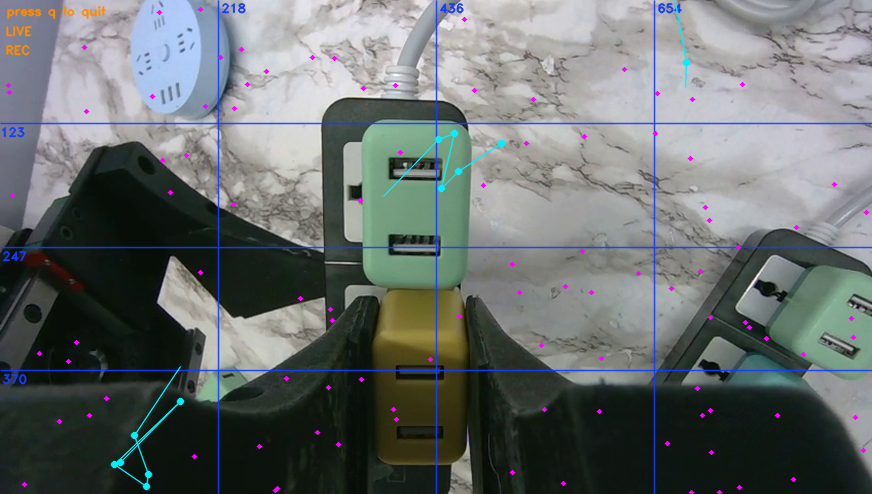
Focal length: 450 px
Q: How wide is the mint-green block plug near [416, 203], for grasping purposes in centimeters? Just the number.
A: 2.6
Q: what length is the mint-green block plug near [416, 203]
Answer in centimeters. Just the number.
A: 4.1
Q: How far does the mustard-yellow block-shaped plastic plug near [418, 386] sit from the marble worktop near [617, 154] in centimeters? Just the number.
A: 22.6
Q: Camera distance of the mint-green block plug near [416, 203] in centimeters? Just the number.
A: 10.7
